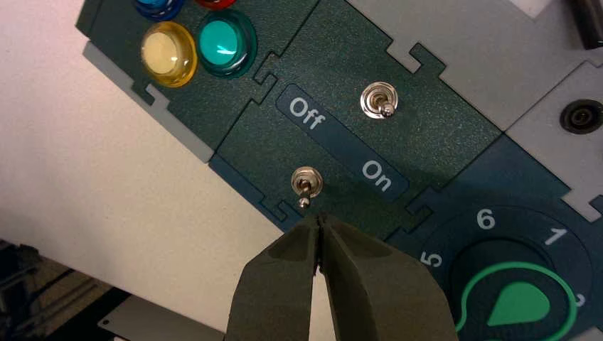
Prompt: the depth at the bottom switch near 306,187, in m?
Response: Approximately 0.158 metres.

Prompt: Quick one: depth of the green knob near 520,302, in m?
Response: I'd estimate 0.125 metres.

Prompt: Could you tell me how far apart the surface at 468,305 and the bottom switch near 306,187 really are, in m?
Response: Looks like 0.091 metres.

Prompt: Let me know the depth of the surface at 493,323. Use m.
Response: It's roughly 0.130 metres from the lens.

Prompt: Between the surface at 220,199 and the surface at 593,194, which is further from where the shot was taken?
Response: The surface at 220,199 is the more distant one.

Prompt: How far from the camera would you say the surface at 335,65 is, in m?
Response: I'd estimate 0.142 metres.

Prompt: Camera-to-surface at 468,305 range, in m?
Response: It's about 0.132 metres away.

